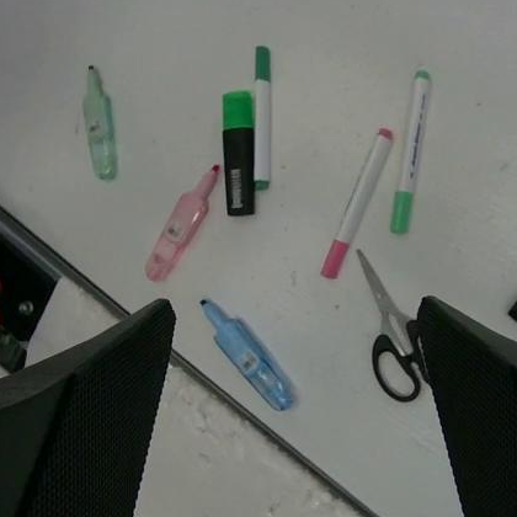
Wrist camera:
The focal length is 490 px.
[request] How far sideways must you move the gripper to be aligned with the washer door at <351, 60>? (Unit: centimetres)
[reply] not in view
[request] What's the sideways correction so the jaws line up with the blue marker at <246, 355>? (Unit: centimetres)
[reply] left 4.2
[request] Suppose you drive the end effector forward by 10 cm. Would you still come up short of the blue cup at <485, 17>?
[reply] blue cup not visible
